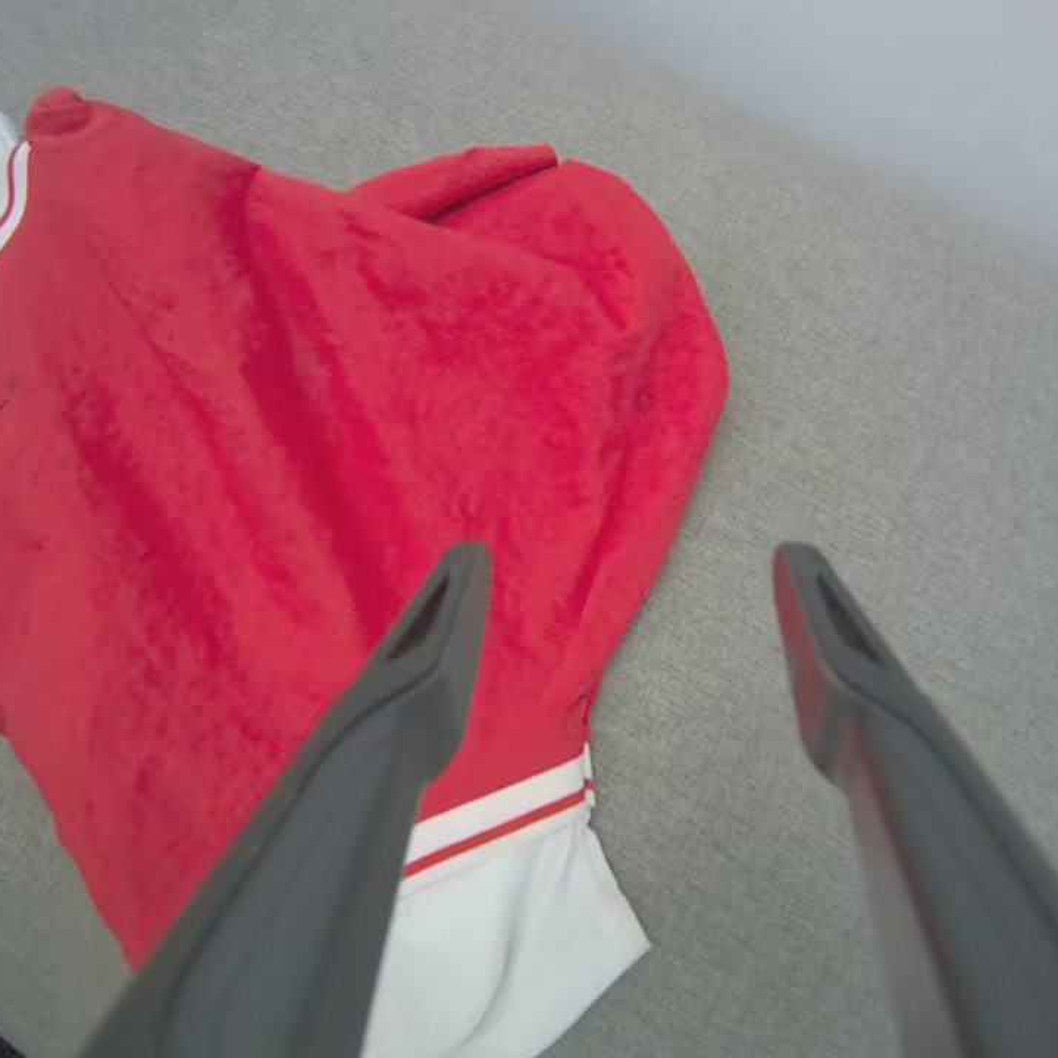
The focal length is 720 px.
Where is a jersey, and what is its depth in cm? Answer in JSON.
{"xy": [244, 443], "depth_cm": 26.0}
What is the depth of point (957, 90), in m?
0.497
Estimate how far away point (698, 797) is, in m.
0.246
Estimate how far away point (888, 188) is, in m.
0.391
